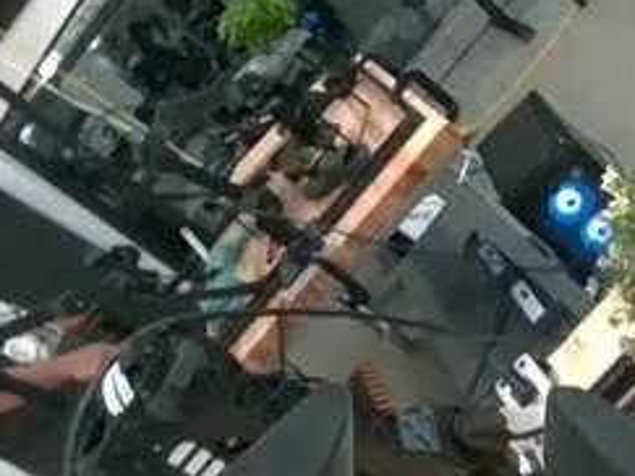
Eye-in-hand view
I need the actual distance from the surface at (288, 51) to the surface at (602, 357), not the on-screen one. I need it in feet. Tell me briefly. Straight line: 6.5 feet.
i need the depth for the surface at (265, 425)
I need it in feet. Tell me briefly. About 1.9 feet.
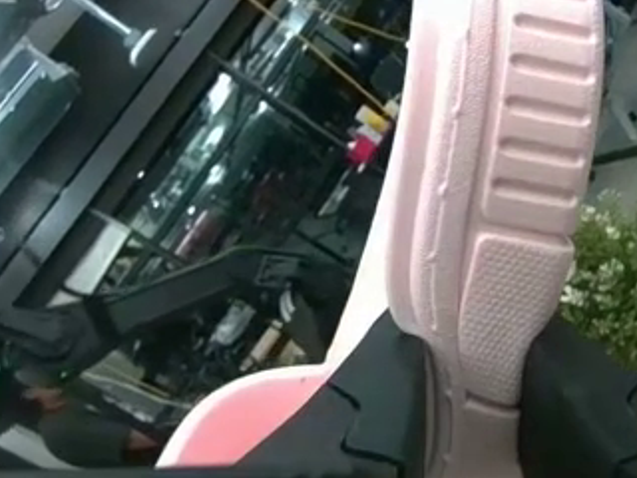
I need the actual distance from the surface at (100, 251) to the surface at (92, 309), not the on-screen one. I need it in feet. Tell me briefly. Straight line: 14.1 feet.
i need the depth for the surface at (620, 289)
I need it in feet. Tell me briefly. About 1.6 feet.
